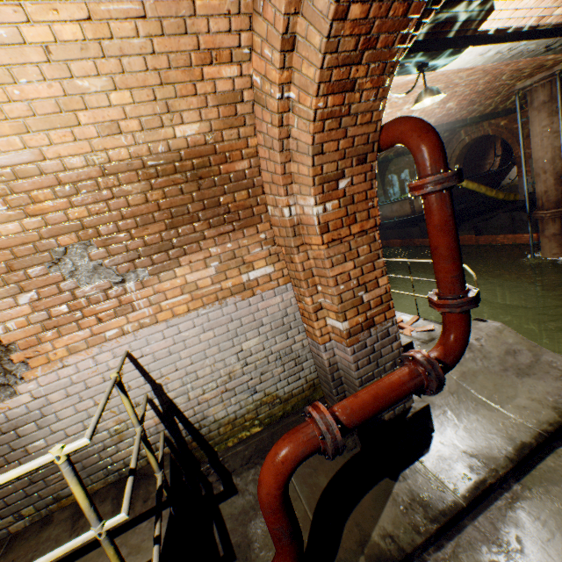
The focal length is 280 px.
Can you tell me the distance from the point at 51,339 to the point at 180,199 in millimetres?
1683

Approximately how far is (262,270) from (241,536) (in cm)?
262

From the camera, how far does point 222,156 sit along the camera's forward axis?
2.60 metres

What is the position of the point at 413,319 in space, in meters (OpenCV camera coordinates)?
(2.75, 0.79, 5.84)

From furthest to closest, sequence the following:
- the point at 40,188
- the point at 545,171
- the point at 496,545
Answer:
the point at 545,171 > the point at 496,545 > the point at 40,188

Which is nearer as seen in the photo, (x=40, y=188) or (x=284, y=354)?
(x=40, y=188)

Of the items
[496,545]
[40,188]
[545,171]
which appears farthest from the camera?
[545,171]

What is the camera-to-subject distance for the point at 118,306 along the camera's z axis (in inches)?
104

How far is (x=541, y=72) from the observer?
8.41m

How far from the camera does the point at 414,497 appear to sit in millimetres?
2701

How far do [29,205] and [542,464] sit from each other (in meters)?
5.16

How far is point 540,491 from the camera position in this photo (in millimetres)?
2582

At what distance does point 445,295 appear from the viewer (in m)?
2.39

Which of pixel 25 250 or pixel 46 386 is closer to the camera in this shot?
pixel 25 250

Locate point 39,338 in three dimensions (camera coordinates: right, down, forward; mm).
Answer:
(-2110, 502, 2451)

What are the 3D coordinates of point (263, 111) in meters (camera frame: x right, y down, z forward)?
(-0.14, -1.43, 2.36)

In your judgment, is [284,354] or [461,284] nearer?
[461,284]

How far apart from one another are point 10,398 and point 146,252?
169cm

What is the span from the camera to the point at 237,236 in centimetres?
295

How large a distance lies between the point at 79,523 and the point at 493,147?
24.5m

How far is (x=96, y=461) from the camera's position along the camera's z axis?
274 centimetres

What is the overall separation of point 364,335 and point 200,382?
5.96 ft

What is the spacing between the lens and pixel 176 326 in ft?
9.43
